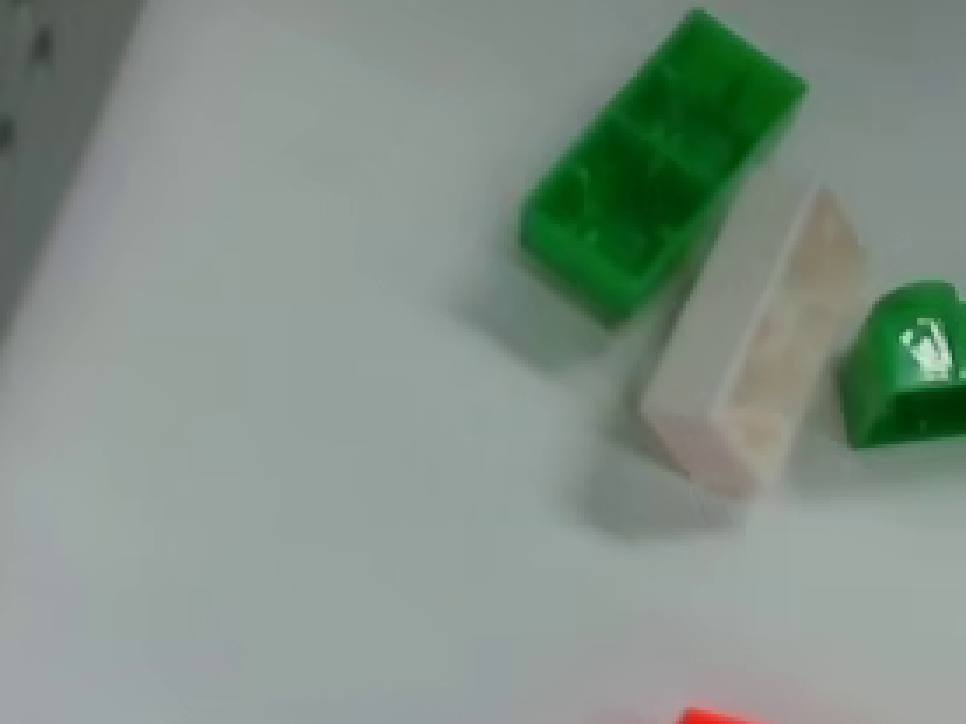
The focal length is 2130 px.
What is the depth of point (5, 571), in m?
0.229
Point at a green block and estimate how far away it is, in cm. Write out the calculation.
Location: (617, 215)
Opposite edges: (564, 278), (758, 53)
Span in the image = sqrt((758 - 564)^2 + (278 - 53)^2) = 297 px
True span: about 3.4 cm
Depth = focal length * true span / span in the image = 2130 * 3.4 / 297 = 24.4 cm
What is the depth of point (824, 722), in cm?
22.8
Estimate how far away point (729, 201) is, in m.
0.236
